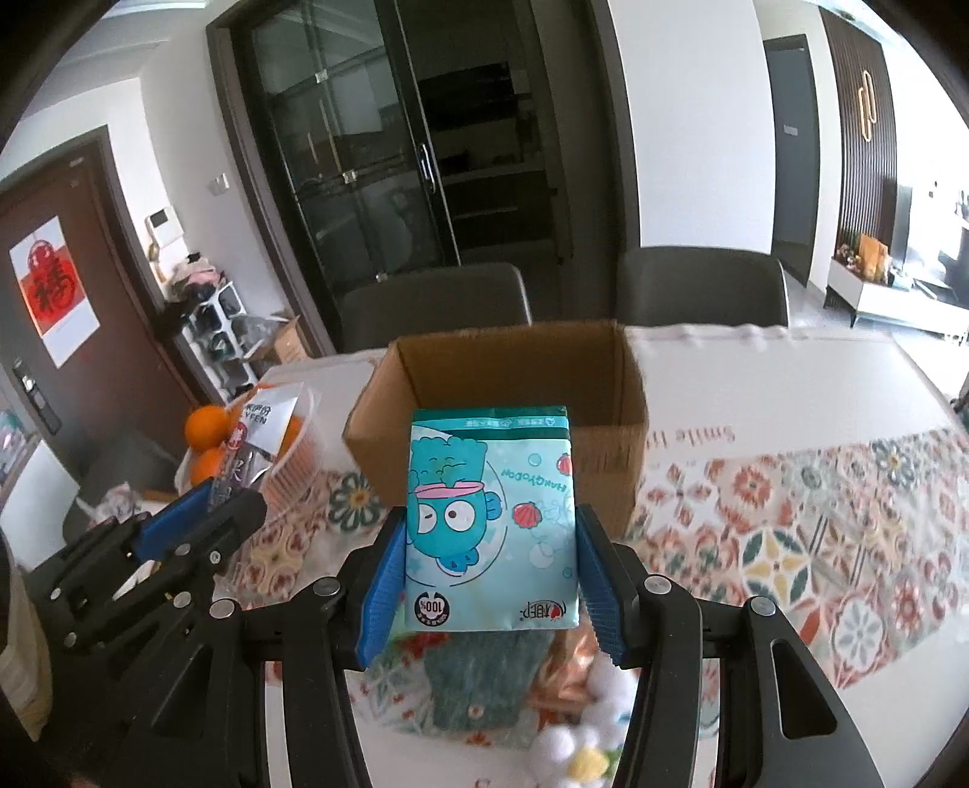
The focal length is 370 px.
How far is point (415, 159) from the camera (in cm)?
117.4
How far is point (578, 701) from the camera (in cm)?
21.8
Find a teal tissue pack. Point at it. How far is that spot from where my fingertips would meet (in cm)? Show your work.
Where the fingertips would meet: at (493, 520), depth ~ 12.9 cm
Teal tissue pack: at (489, 474), depth ~ 11.0 cm
Ahead = object depth - fingertip depth = 11.0 - 12.9 = -1.9 cm
Right of the fingertips ~ -0.1 cm
Down from the fingertips ~ -1.9 cm
Distance = sqrt(ahead**2 + right**2 + down**2) = sqrt((-1.9)**2 + (-0.1)**2 + (-1.9)**2) = 2.7 cm
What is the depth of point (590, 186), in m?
1.283
